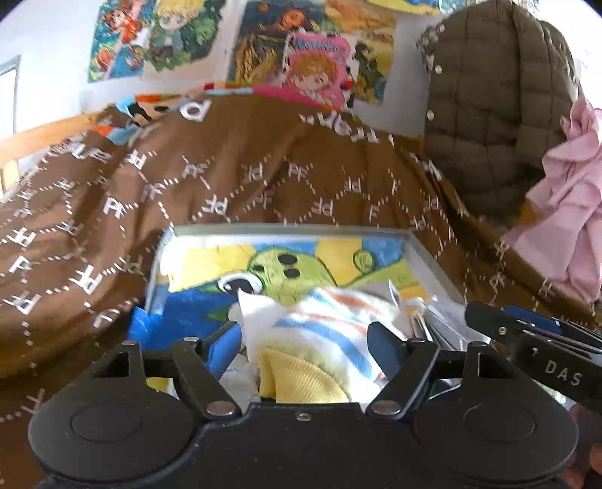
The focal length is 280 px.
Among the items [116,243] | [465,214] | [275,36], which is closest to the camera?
[116,243]

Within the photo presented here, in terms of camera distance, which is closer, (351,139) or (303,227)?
(303,227)

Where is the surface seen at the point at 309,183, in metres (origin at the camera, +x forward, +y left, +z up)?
(0.437, -0.007, 0.121)

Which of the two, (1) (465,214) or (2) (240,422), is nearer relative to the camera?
(2) (240,422)

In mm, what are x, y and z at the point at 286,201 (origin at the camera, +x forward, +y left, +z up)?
(417, 27, 88)

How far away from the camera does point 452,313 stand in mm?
283

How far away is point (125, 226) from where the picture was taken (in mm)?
300

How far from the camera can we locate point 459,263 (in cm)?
42.4

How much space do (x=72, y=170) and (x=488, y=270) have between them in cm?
77.9

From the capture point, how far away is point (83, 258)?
0.234 metres

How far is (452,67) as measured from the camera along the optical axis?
536 mm

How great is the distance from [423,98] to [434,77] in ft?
0.982

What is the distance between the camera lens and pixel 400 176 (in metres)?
0.488

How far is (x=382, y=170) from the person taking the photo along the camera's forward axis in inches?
18.61

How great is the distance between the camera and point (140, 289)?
26.0 cm

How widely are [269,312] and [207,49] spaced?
35.88 inches

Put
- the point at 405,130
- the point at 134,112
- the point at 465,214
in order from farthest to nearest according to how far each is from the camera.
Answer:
1. the point at 405,130
2. the point at 134,112
3. the point at 465,214

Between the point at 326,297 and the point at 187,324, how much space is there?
0.470 feet

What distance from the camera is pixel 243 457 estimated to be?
4.4cm

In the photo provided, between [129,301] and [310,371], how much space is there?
19.0cm

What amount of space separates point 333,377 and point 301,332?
0.039 metres

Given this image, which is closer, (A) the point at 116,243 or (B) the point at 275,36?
(A) the point at 116,243

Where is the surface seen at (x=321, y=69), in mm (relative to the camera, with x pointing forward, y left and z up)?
(774, -54, 628)
